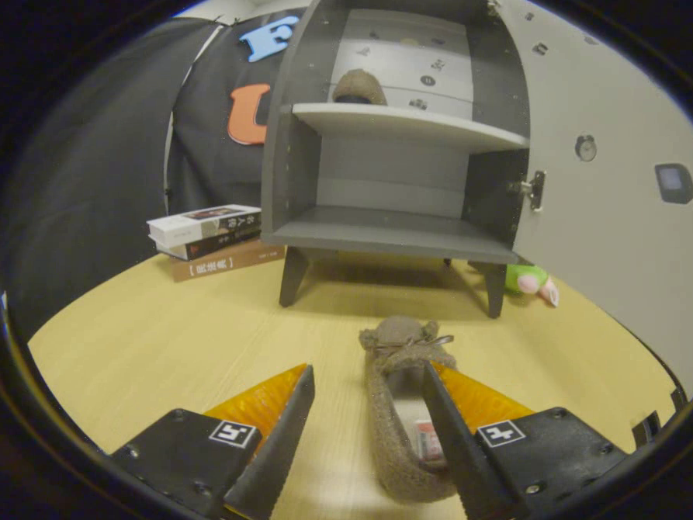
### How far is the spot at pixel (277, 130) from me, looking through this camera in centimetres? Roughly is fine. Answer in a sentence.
The z-distance from the camera to the spot at pixel (277, 130) is 26 cm.

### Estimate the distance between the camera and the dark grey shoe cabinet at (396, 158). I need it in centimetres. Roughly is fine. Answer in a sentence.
The dark grey shoe cabinet at (396, 158) lies at roughly 50 cm from the camera.

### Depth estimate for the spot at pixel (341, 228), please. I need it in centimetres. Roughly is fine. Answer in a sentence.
The depth at the spot at pixel (341, 228) is 34 cm.

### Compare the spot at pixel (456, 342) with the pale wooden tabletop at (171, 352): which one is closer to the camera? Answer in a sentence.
Between the spot at pixel (456, 342) and the pale wooden tabletop at (171, 352), the one closer to the camera is the pale wooden tabletop at (171, 352).

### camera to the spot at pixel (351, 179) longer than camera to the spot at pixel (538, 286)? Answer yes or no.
Yes.

